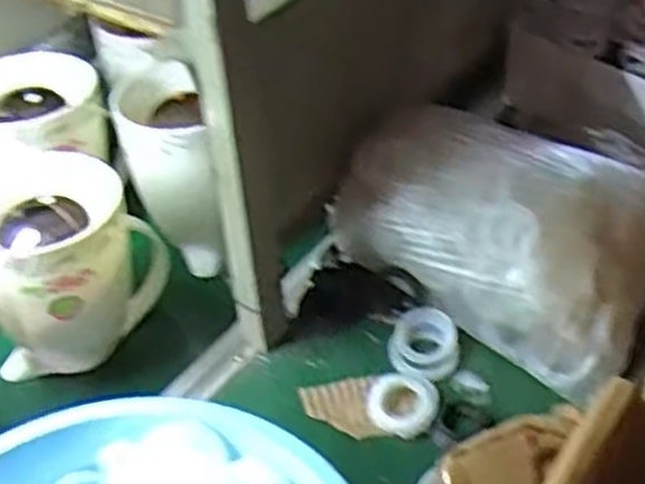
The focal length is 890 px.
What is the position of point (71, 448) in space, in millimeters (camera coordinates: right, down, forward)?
(-194, 160, 693)

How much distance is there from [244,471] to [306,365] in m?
0.232

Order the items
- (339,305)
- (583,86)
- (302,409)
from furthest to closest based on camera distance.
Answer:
(583,86), (339,305), (302,409)

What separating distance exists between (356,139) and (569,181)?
0.240m

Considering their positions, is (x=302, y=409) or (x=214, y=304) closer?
(x=302, y=409)

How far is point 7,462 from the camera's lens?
26.41 inches

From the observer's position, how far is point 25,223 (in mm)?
852

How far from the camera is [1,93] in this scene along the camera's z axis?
0.962 m

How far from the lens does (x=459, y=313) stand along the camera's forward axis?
35.38 inches

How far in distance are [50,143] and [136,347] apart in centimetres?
23.5

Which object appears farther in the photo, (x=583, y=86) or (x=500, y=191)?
(x=583, y=86)

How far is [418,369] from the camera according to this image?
2.896ft

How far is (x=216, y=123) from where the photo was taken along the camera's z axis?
2.439 ft

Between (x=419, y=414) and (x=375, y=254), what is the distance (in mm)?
178

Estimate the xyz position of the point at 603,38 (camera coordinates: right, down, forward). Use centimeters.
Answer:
(35.4, -25.6, 111.5)

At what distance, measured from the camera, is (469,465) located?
76.0 cm

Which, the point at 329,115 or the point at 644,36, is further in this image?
the point at 644,36

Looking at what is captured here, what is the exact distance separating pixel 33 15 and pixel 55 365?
0.587 metres

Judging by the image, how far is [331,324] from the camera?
3.092 feet

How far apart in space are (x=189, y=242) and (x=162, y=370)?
16.9 cm

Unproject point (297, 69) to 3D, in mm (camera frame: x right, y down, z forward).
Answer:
(-22, -155, 799)

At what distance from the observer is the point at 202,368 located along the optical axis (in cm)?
89.6

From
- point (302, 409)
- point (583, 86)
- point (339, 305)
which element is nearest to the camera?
point (302, 409)
